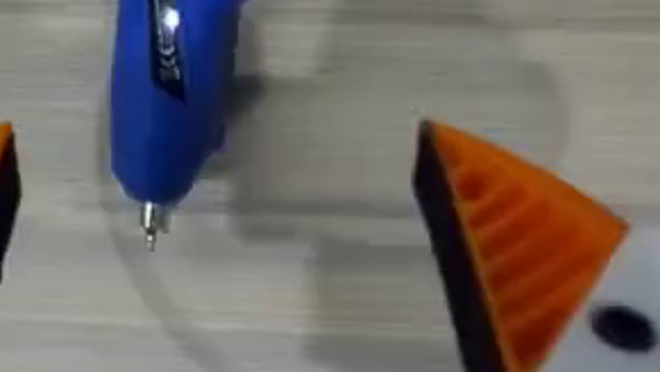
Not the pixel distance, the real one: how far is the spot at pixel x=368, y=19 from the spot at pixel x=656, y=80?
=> 12.9 centimeters
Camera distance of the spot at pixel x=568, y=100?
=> 38.7 centimeters
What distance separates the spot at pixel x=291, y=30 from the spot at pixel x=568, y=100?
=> 12.7 centimeters
